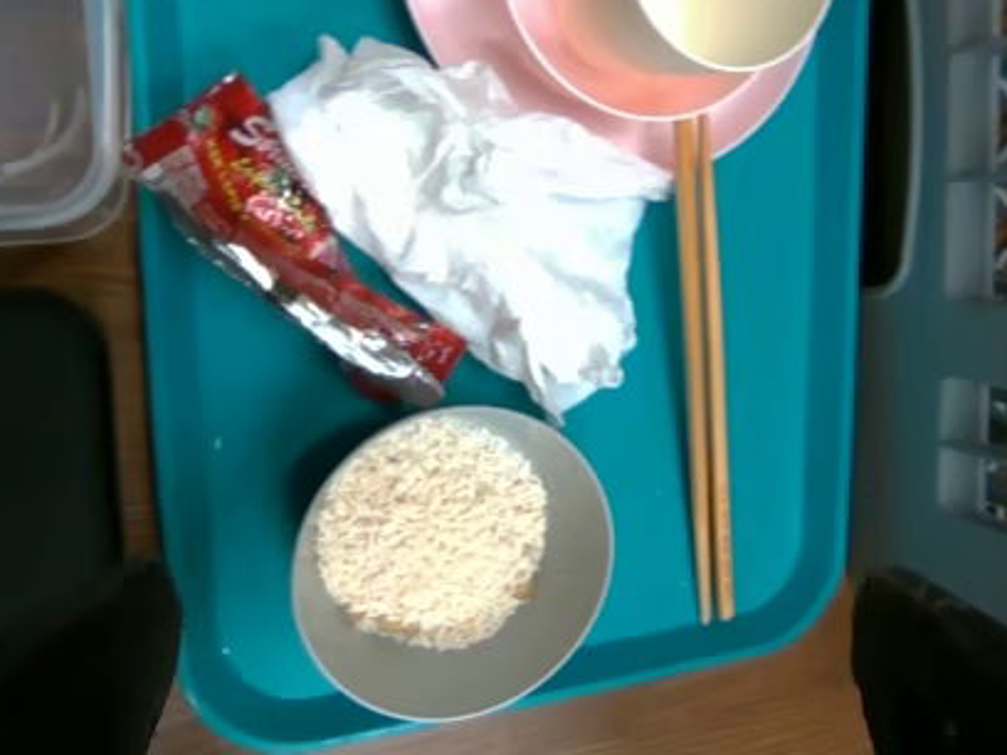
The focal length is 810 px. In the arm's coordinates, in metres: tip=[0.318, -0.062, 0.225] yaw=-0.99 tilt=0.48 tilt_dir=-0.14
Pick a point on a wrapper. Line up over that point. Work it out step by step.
Wrapper: at (285, 238)
Spot straight below the gripper: (335, 356)
Gap right in the image ≈ -0.016 m
Gap up in the image ≈ 0.041 m
Image right, in the arm's axes = (cos(yaw), sin(yaw)) = (cos(-0.99), sin(-0.99)) = (0.549, -0.836)
Image up, in the arm's axes = (-sin(yaw), cos(yaw)) = (0.836, 0.549)
Move = gap right × image right + gap up × image up = -0.016 × (0.549, -0.836) + 0.041 × (0.836, 0.549) = (0.025, 0.036) m
Target = tip + move = (0.318, -0.062) + (0.025, 0.036) = (0.343, -0.026) m
Distance to move = √(0.025² + 0.036²) = 0.044 m
Lined up before moving (within 0.02 m)? 0.044 ≥ 0.02, so no
